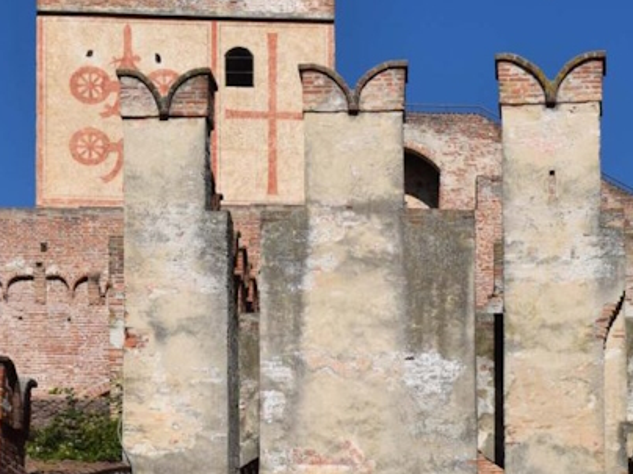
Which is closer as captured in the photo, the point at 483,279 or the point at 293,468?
the point at 293,468

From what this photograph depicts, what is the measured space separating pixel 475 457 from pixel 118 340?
1944 centimetres

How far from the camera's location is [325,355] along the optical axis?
67.7 ft

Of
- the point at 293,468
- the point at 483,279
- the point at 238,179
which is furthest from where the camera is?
the point at 238,179

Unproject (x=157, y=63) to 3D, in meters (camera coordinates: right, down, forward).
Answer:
(-2.75, -3.01, 47.67)

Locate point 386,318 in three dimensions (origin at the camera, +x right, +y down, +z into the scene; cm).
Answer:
(52, 61, 2066)

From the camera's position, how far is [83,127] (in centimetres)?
4770

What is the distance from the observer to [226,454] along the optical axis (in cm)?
2044

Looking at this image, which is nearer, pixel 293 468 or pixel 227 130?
pixel 293 468

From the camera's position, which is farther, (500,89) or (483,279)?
(483,279)

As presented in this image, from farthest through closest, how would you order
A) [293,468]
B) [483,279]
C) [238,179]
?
1. [238,179]
2. [483,279]
3. [293,468]

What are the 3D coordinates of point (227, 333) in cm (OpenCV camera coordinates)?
(-67, 73, 2072)

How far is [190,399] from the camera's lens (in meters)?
20.6

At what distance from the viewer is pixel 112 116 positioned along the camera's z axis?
47.8m

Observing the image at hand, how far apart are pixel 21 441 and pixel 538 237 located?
4.25 m

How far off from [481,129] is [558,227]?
2876 cm

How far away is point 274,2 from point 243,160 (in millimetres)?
2923

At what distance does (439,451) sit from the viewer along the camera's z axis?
20.5m

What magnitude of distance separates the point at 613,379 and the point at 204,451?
320cm

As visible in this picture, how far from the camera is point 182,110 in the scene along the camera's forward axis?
2128cm

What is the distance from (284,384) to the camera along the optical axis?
2062cm

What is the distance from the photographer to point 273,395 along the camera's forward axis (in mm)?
20603

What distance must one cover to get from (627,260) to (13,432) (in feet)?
16.1
